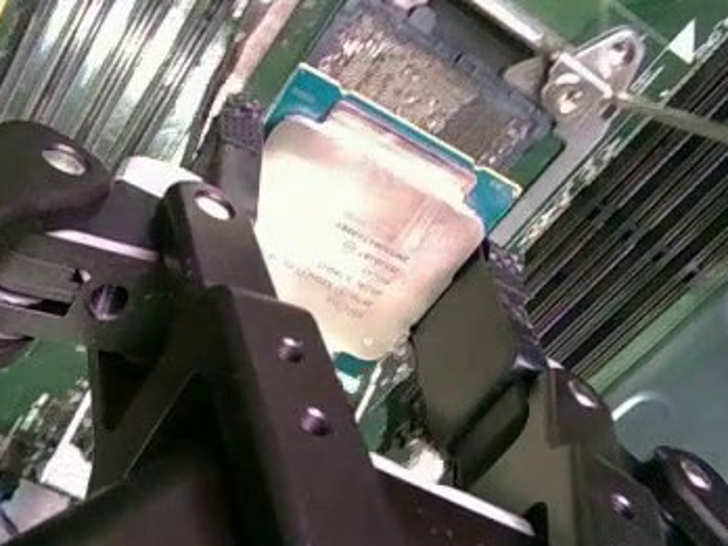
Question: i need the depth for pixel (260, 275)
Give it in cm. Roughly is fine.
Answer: 10 centimetres.

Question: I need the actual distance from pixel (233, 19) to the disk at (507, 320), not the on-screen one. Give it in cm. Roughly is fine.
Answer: Disk not visible.

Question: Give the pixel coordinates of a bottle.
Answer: Not in this picture.

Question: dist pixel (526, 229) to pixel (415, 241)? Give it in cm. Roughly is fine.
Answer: 6 centimetres.

